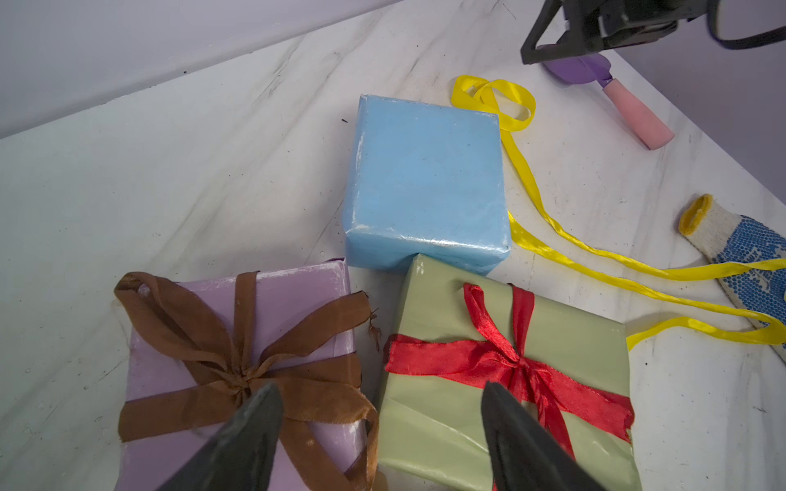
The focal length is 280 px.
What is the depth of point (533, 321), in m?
0.21
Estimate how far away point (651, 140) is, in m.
0.36
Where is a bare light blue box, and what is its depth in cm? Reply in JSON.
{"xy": [425, 182], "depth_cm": 22.6}
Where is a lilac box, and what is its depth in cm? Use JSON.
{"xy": [293, 298], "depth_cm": 18.6}
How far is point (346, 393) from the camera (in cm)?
16.6
